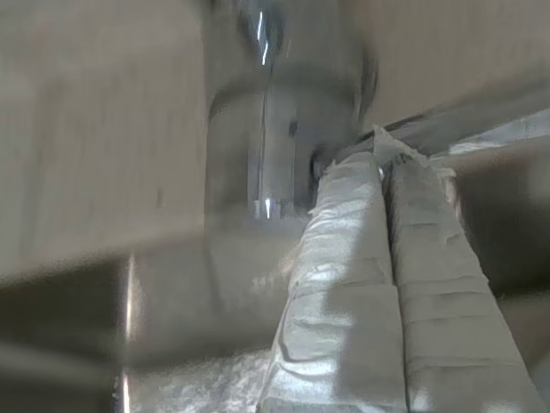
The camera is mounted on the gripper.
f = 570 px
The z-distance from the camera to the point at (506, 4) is 8.3 in.
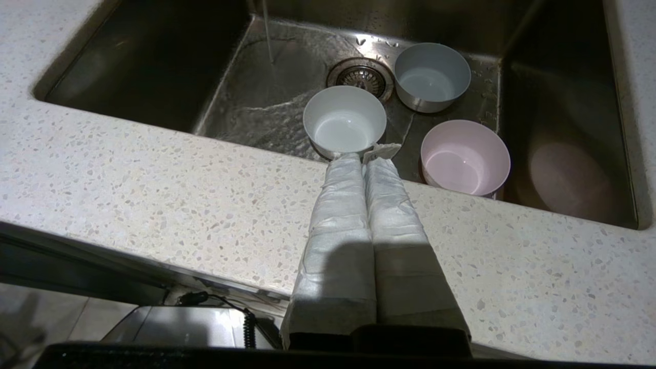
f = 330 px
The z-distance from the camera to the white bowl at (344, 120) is 21.1 in.
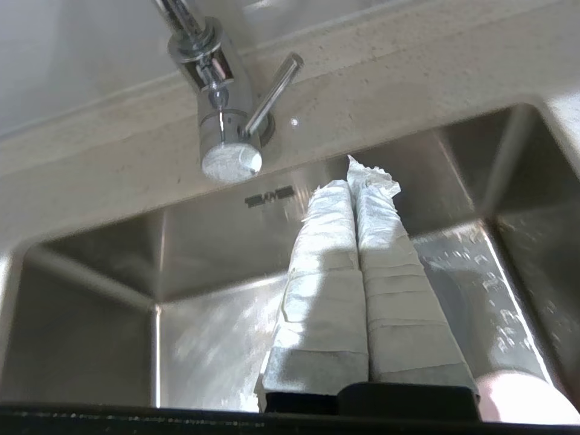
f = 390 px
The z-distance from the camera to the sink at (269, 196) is 14.7 in.
